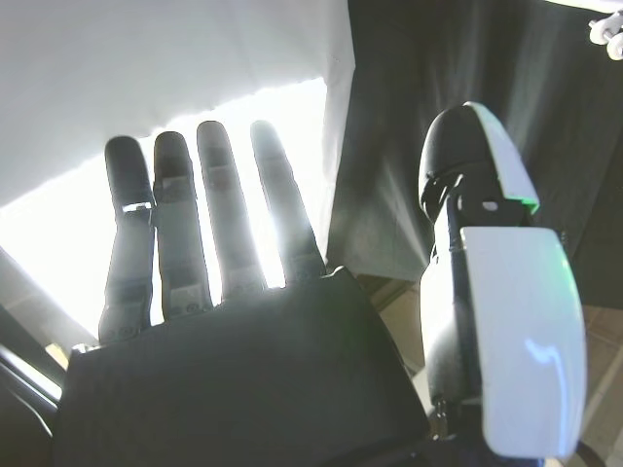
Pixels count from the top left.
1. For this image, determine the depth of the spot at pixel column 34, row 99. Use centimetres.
Roughly 27.3 centimetres
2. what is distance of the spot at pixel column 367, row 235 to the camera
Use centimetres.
Roughly 74.8 centimetres
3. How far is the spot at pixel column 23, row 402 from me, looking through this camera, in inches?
Roughly 11.7 inches
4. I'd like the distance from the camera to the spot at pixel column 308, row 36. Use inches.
Roughly 16.1 inches
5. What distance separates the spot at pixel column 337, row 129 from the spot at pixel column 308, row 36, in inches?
Roughly 6.0 inches
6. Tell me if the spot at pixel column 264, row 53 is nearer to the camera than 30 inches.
Yes
